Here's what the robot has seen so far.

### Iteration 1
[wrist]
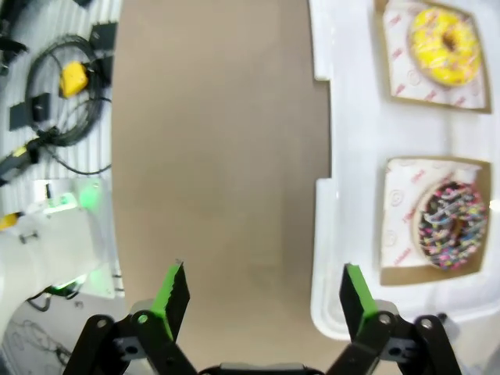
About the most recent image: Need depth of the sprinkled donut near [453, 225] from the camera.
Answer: 240 mm
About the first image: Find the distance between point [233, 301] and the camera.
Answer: 319 mm

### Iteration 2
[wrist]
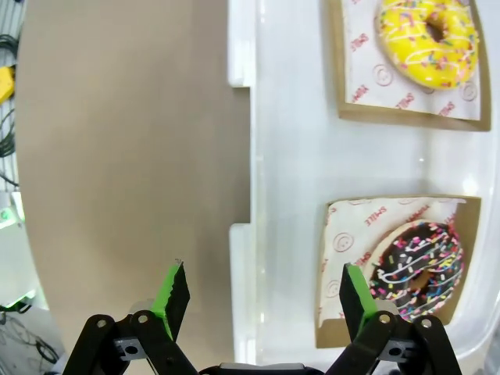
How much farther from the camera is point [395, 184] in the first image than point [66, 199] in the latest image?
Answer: 38 mm
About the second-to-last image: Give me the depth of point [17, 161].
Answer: 450 mm
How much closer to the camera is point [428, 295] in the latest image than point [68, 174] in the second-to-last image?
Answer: 284 mm
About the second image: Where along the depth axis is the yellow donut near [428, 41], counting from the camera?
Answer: 158 mm
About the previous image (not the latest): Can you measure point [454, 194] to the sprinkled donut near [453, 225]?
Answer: 32 mm
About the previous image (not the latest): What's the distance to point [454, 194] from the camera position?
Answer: 239 mm
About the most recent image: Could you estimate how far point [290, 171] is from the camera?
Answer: 212 mm
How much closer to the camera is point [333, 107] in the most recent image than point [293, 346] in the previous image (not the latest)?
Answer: 119 mm
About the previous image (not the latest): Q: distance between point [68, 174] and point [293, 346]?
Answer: 502 mm
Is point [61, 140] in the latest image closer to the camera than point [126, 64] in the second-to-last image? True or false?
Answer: True
